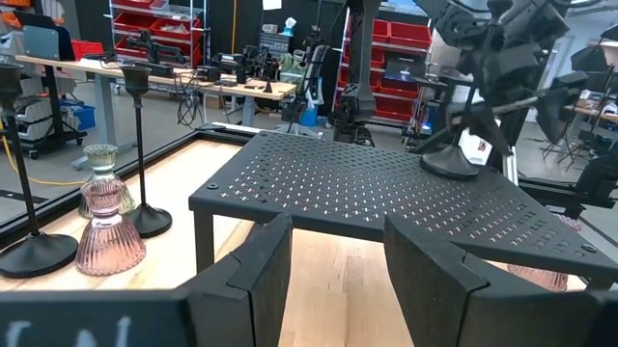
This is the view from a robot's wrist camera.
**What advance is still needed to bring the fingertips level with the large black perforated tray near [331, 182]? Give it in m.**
0.18 m

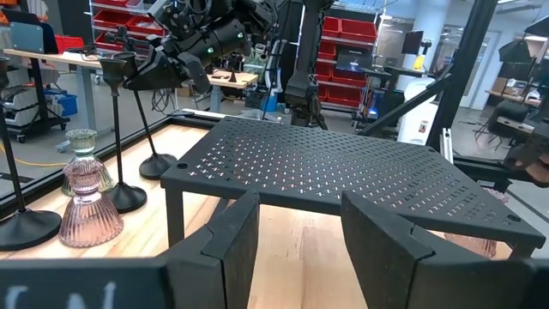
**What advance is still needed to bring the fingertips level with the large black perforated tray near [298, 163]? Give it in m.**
0.18 m

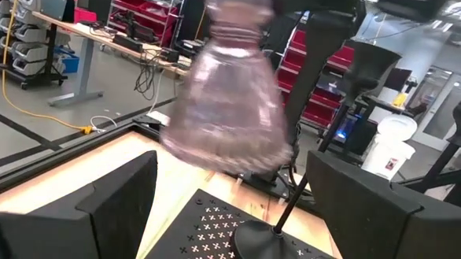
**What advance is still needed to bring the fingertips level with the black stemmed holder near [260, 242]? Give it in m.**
0.09 m

